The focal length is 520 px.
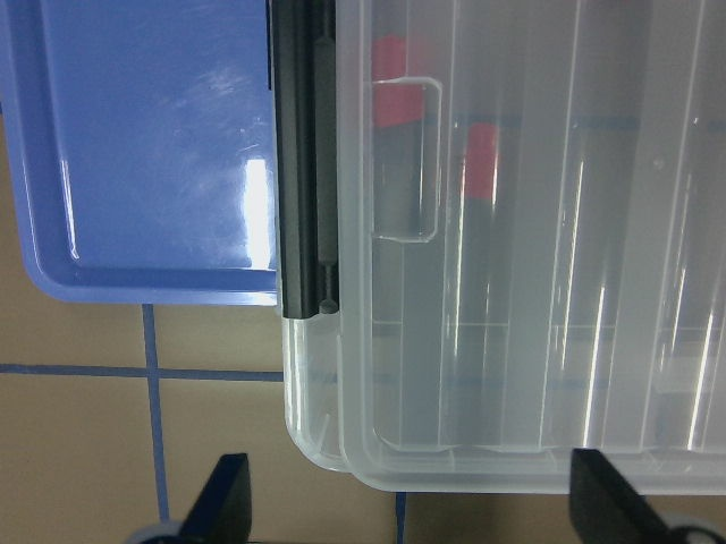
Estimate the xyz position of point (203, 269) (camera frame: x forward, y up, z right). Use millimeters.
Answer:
(469, 2, -147)

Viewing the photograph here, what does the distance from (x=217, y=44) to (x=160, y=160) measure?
0.349ft

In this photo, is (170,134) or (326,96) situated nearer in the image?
(326,96)

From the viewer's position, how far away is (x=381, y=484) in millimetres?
316

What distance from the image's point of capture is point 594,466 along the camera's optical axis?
133 millimetres

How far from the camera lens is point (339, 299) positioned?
11.48 inches

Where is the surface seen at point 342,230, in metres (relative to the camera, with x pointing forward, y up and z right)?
(0.282, 0.022, -0.014)

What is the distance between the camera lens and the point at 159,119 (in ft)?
1.433

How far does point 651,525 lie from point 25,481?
1.987 feet

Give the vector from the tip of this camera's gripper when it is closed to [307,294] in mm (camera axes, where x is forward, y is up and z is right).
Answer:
(124, 46, -44)

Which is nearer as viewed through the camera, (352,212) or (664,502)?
(352,212)

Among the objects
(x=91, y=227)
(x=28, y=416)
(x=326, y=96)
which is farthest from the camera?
(x=28, y=416)

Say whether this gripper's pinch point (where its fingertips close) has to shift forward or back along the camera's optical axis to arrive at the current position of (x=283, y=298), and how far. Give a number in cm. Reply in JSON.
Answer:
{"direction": "forward", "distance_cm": 12.5}

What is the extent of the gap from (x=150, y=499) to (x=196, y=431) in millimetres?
96

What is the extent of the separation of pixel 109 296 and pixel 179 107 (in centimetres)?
17.2

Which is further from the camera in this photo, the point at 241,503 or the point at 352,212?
the point at 352,212

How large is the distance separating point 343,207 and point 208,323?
0.258 m

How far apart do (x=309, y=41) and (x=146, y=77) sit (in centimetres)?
23.6

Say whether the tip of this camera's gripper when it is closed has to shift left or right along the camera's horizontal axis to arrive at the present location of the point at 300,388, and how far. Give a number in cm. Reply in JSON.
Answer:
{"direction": "left", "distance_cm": 5.1}

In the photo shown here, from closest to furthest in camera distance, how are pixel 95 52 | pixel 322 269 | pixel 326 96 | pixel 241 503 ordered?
pixel 241 503 < pixel 326 96 < pixel 322 269 < pixel 95 52

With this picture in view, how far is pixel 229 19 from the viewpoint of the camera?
16.43 inches

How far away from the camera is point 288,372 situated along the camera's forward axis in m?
0.302

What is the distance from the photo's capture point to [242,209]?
17.93 inches

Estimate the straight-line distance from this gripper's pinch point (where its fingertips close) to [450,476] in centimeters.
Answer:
17.0

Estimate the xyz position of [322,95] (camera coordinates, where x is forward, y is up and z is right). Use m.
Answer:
(0.262, 0.088, -0.023)

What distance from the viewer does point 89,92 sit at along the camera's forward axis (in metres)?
0.431

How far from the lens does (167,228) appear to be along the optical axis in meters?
0.460
